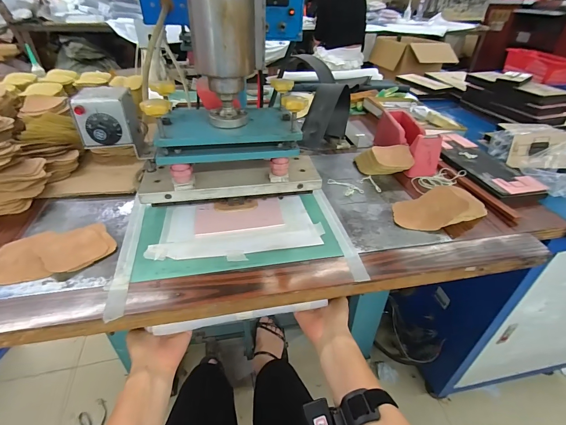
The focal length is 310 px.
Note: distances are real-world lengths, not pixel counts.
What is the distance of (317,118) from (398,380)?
0.963m

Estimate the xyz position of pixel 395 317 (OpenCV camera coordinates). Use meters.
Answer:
(0.395, 0.369, 1.085)

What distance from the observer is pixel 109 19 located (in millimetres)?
2254

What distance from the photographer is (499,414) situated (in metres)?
1.043

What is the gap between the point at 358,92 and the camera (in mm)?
1064

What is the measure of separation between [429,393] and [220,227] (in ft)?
3.335

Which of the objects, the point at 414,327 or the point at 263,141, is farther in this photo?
the point at 414,327

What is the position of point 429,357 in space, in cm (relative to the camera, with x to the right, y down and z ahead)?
(46.9, 46.3, 98.3)

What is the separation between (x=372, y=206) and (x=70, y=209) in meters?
0.567

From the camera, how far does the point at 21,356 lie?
3.560 ft

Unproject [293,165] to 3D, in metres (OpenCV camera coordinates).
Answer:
(0.019, -0.085, 0.562)

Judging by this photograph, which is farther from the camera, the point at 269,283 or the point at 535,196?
the point at 535,196

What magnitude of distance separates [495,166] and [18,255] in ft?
2.975

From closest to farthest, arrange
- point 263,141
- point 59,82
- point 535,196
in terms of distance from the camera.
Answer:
point 263,141 → point 535,196 → point 59,82

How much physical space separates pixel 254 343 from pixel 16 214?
29.74 inches

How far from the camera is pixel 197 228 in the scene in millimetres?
533

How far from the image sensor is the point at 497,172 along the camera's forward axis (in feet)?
2.181

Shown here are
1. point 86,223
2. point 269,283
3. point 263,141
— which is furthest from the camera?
point 86,223

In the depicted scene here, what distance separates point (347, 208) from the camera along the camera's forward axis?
590 millimetres

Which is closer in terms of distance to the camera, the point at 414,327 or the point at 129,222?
the point at 129,222

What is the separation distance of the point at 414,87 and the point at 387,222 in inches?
35.75

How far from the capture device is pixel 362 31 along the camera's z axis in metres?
2.271

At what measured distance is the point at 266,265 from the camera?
467 millimetres
